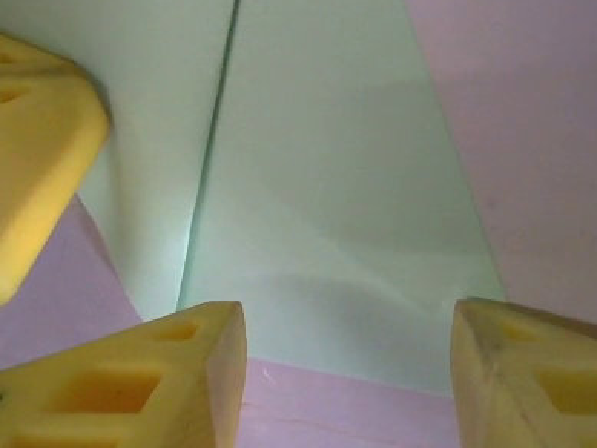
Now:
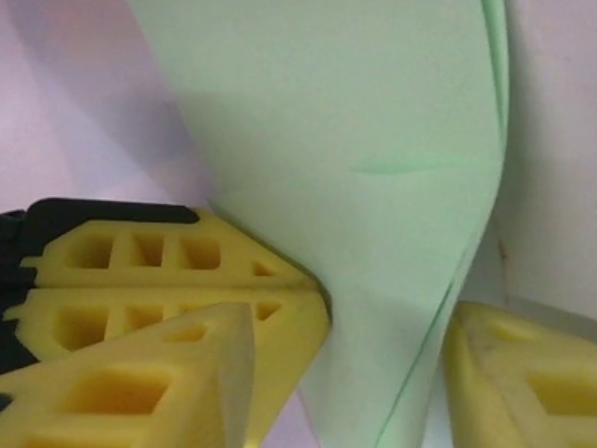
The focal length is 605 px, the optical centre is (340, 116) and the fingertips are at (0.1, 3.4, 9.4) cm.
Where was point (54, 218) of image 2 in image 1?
out of view
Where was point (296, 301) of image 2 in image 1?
[52, 84]
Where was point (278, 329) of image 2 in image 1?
[26, 111]
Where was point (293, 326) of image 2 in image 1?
[48, 108]
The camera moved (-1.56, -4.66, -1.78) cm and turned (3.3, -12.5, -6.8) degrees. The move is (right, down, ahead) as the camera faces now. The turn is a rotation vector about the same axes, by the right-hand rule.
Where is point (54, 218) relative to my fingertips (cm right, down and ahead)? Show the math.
Match in image 1: out of view, so can't triangulate
Depth by eye ≈ 14.1 cm
Right of the camera = (x - centre x) * depth / focal length = (54 - 340) * 14.1 / 605 = -6.7 cm
Down from the camera = (y - centre y) * depth / focal length = (218 - 116) * 14.1 / 605 = 2.4 cm
From the fingertips = (right, down, depth) - fingertips = (-6.7, 2.4, 14.1) - (0.1, 3.4, 9.4) = (-6.8, -1.0, 4.7) cm
If I closed now, would that point be between the fingertips? no
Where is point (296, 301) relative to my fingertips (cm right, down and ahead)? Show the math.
Match in image 1: (52, 84)
Lens distortion: small
With the camera's turn undone = (52, 84) rotated by (-3.3, 12.5, 6.8) degrees = (204, 96)
Shift in y = 96 - 301 = -205 px
Pixels from centre = 96 - 116 = -20 px
Depth = (focal length * move down - pixels from centre * move ahead) / shift = (605 * (-4.66) - (-20) * (-1.78)) / (-205) = (-2819.3 - 35.6) / (-205) = -2854.9 / (-205) = 13.9 cm
Right of the camera = (x - centre x) * depth / focal length = (296 - 340) * 13.9 / 605 = -1.0 cm
Down from the camera = (y - centre y) * depth / focal length = (301 - 116) * 13.9 / 605 = 4.3 cm
From the fingertips = (right, down, depth) - fingertips = (-1.0, 4.3, 13.9) - (0.1, 3.4, 9.4) = (-1.1, 0.9, 4.5) cm
If I closed now, would that point be between the fingertips? no
